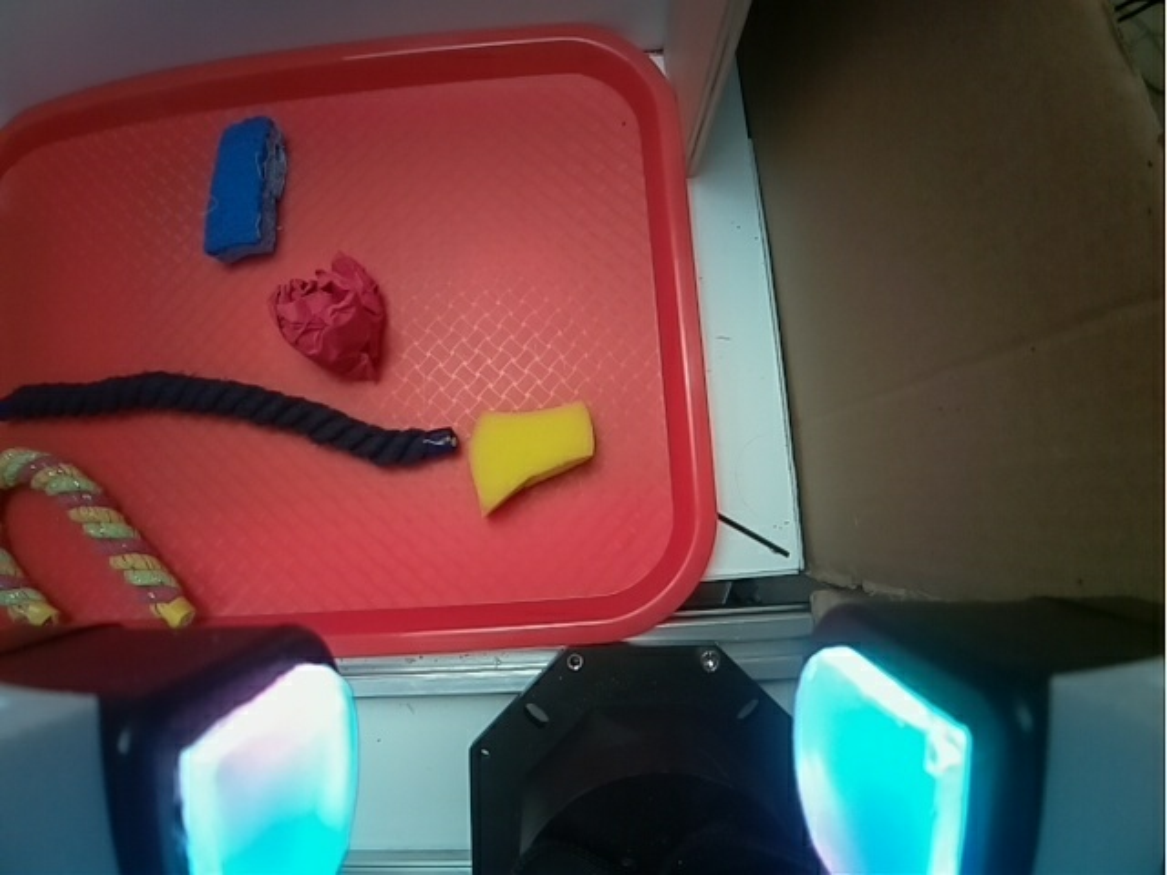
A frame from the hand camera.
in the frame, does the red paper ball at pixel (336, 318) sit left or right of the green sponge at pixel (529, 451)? left
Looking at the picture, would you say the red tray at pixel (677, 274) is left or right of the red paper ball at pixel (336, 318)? right
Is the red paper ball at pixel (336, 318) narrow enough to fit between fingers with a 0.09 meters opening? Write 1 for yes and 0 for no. 1
